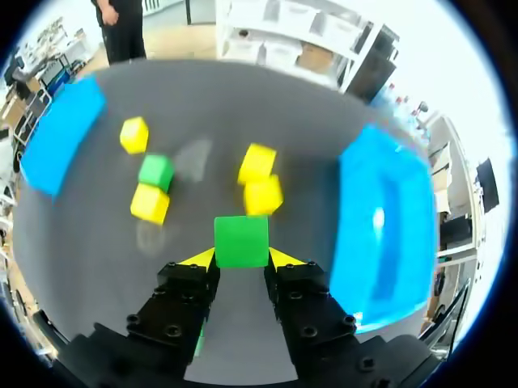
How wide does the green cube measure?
approximately 3.5 cm
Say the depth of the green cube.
approximately 10.7 cm
